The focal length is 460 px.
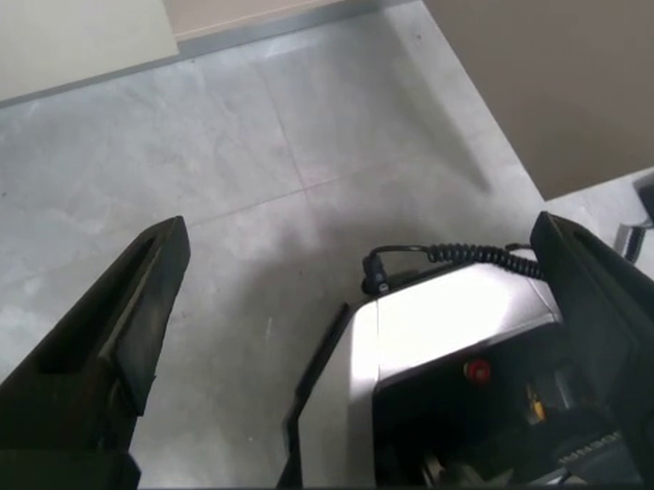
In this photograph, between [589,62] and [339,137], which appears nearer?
[589,62]

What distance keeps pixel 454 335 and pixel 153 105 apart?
0.58 m

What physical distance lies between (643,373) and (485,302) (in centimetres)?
47.7

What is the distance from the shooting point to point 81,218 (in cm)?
71.8

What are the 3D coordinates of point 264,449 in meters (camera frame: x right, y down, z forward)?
(-0.098, 0.317, 0.719)

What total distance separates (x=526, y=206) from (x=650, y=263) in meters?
0.26

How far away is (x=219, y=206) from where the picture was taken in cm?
75.3

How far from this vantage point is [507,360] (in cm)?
54.8

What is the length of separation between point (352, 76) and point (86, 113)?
0.43 metres

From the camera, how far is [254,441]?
718 millimetres

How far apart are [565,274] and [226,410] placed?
0.69 metres

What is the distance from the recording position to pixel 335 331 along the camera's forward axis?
0.55 meters

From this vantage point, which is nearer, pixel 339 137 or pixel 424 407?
pixel 424 407

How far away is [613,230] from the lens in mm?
859

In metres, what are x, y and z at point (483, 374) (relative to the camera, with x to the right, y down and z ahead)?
(0.178, 0.149, 0.536)

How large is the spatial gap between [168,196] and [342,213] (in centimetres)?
28.0

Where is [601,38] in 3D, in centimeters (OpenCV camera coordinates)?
(30.8, -23.2, 52.8)

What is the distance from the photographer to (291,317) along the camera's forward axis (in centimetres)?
74.8

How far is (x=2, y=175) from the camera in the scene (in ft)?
2.32

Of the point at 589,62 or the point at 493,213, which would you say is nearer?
the point at 589,62

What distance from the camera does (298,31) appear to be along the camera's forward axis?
0.78 m
